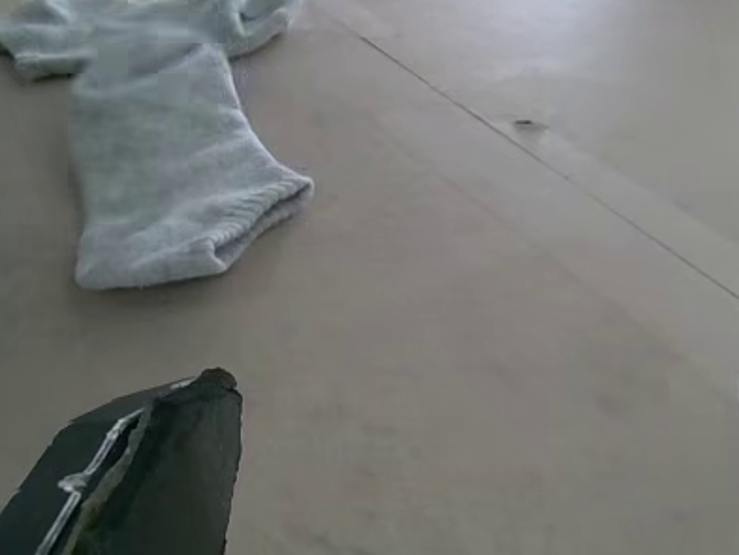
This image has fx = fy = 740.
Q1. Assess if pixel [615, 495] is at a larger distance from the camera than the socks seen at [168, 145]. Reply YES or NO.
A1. NO.

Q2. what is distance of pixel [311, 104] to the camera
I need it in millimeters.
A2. 347 millimeters.

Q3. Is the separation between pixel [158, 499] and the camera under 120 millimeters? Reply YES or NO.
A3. YES.

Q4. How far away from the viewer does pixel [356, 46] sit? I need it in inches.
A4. 15.2 inches.

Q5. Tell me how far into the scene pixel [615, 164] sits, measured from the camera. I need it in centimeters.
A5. 28.3 centimeters.

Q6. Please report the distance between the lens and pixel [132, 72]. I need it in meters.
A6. 0.384 meters.

